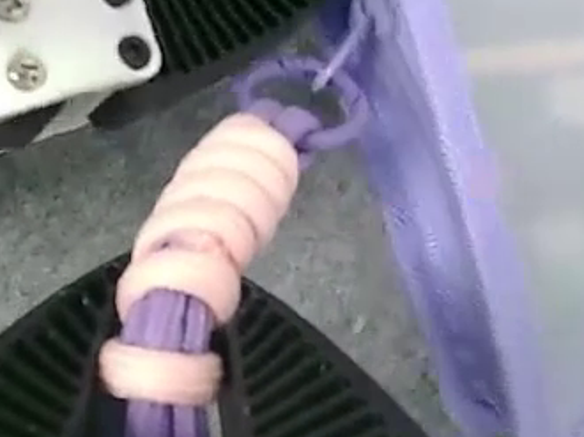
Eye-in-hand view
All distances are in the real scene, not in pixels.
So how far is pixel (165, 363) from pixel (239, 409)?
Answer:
1.2cm.
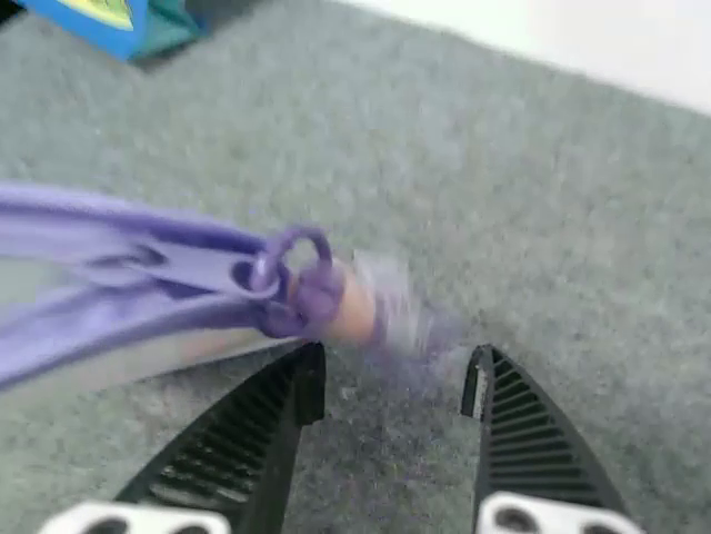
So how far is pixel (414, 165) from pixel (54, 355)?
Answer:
27.3cm.
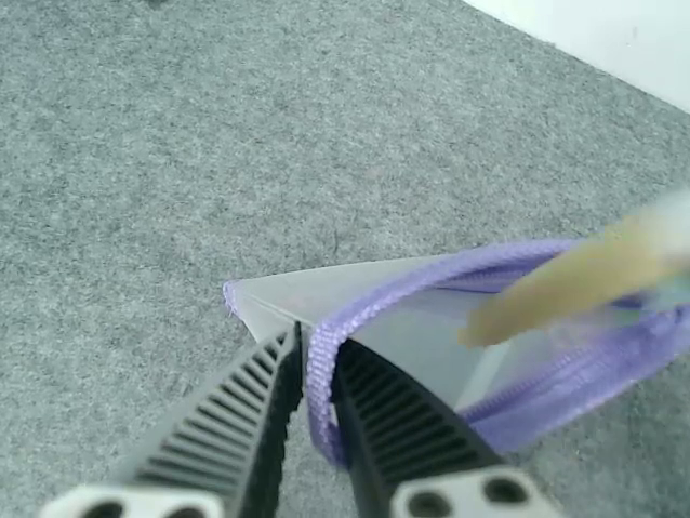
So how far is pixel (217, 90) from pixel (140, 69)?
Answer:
5.5cm.
